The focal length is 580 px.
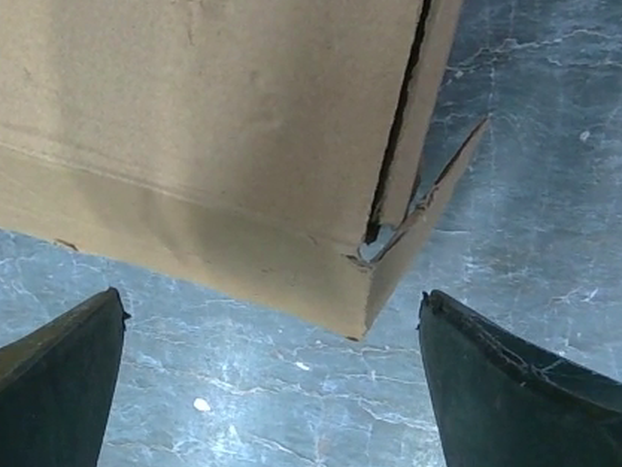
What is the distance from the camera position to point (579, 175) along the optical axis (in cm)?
16.8

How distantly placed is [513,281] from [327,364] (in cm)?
7.5

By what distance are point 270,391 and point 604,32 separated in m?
0.168

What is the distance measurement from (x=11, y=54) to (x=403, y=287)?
0.135m

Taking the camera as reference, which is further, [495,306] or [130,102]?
[495,306]

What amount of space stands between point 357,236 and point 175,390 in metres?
0.158

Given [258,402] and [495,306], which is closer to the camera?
[495,306]

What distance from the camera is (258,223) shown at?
0.432ft

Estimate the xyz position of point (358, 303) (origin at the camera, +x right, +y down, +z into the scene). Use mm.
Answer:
(11, 16, 138)

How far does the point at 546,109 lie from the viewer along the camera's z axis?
0.164 m

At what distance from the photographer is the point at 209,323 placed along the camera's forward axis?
228 millimetres

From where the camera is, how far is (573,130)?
0.538 ft

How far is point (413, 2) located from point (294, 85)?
2.7 centimetres

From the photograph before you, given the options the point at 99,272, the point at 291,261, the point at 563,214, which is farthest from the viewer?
the point at 99,272

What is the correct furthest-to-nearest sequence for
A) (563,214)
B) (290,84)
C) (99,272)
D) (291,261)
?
(99,272) → (563,214) → (291,261) → (290,84)

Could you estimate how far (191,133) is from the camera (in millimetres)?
128

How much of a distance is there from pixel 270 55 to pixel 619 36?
95mm

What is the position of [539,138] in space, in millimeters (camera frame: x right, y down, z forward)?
(64, -27, 167)

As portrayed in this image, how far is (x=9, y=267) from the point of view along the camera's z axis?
245mm

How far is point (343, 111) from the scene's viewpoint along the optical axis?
4.43 inches

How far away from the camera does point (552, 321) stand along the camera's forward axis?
189mm

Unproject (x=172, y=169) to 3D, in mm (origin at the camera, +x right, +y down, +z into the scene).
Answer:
(-32, -15, 134)
